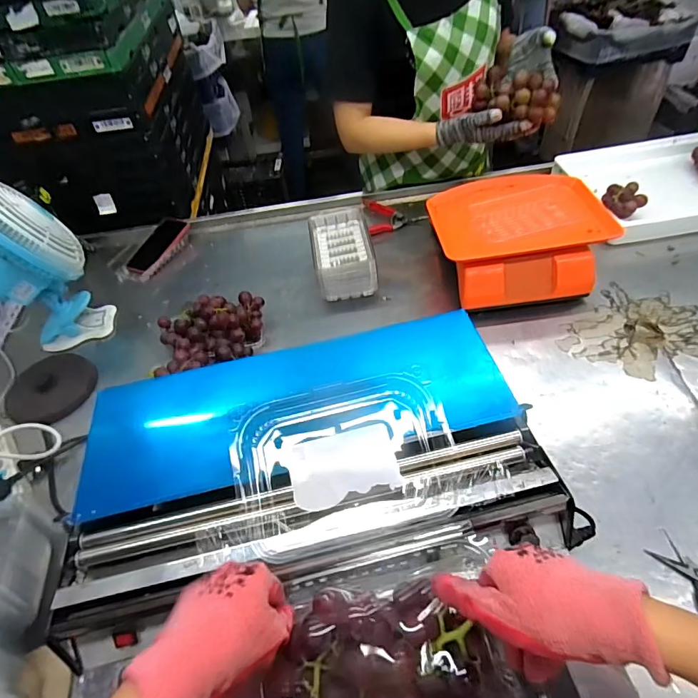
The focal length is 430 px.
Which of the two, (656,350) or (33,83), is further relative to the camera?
(33,83)

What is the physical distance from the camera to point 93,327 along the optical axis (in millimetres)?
850

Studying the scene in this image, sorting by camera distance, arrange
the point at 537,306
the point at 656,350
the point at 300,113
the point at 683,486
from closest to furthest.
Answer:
1. the point at 683,486
2. the point at 656,350
3. the point at 537,306
4. the point at 300,113

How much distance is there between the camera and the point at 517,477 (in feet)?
1.406

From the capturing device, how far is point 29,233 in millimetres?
651

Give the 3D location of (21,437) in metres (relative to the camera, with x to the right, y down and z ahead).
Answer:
(-0.533, 0.144, 0.704)

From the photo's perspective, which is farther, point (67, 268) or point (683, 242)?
point (683, 242)

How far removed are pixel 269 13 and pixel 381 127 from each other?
1354 mm

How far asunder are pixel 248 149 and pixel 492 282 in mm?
1835

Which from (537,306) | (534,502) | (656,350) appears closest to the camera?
(534,502)

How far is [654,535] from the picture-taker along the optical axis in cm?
54.2

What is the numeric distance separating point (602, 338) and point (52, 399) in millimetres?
947

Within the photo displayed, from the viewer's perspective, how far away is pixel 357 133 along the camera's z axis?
0.935m

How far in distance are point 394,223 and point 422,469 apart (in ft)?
2.329

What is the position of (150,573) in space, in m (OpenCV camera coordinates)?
(-0.181, 0.204, 0.394)

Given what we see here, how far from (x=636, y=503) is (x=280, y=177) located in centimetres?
157.3

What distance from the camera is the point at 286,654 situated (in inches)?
13.20

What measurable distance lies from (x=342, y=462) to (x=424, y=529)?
0.098 metres

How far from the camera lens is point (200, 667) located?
256 millimetres

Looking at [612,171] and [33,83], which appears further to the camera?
[612,171]

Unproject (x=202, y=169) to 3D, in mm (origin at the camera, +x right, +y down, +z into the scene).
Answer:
(-431, -528, 1273)

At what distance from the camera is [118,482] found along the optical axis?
0.456 m

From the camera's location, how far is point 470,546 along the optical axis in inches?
14.62
